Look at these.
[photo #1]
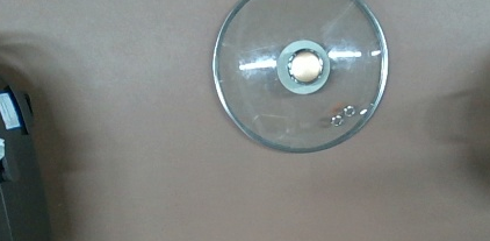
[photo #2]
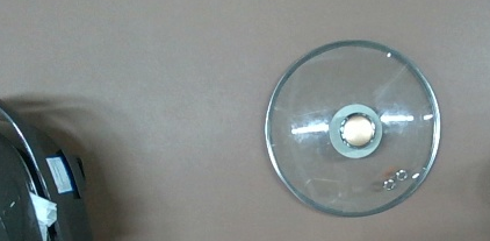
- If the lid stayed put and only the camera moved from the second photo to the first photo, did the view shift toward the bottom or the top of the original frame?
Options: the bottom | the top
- the bottom
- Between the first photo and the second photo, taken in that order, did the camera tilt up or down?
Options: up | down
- up
